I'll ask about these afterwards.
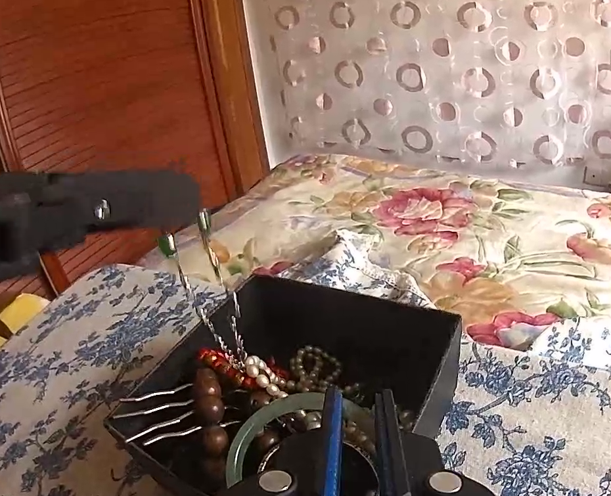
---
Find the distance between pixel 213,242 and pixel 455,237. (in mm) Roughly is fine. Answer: About 577 millimeters
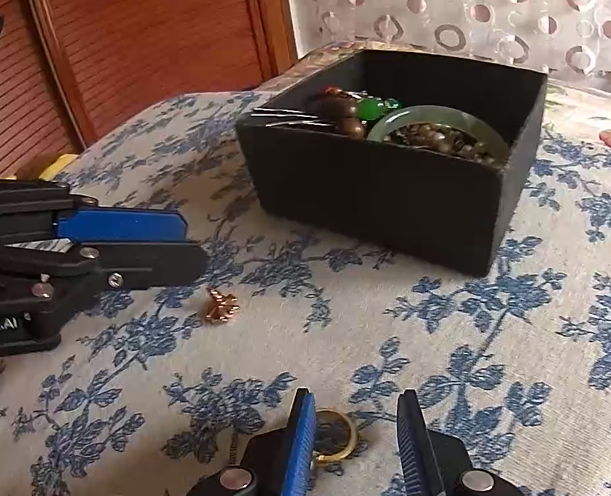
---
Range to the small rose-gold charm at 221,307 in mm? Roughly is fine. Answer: About 174 millimeters
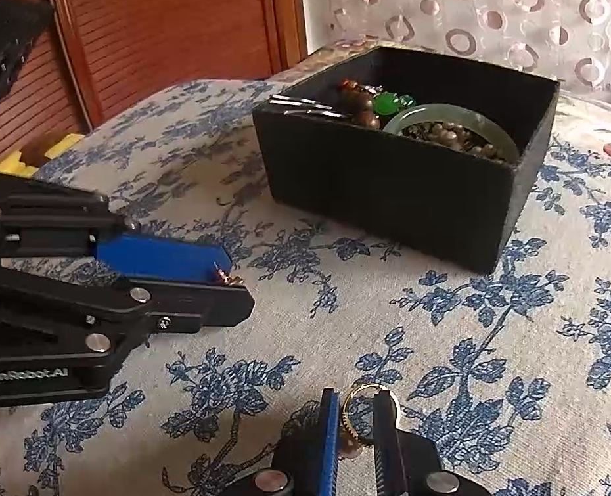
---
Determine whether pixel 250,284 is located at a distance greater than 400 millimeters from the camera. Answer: No
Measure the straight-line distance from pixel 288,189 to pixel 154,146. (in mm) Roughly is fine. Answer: About 172 millimeters
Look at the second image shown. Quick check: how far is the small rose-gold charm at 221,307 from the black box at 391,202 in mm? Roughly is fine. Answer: About 86 millimeters
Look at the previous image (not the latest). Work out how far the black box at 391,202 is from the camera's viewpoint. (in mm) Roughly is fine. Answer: About 165 millimeters
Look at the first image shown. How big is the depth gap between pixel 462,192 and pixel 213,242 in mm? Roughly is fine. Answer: About 155 millimeters
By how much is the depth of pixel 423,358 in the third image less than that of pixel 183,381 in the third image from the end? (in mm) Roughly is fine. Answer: 55 millimeters
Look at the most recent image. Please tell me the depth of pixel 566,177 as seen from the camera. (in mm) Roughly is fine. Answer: About 213 millimeters
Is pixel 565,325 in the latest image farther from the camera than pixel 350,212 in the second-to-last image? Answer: No
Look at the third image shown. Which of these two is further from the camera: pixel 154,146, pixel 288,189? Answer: Pixel 154,146
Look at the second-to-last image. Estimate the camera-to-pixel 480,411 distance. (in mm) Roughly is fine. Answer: About 120 millimeters
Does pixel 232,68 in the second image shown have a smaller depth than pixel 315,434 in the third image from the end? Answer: No
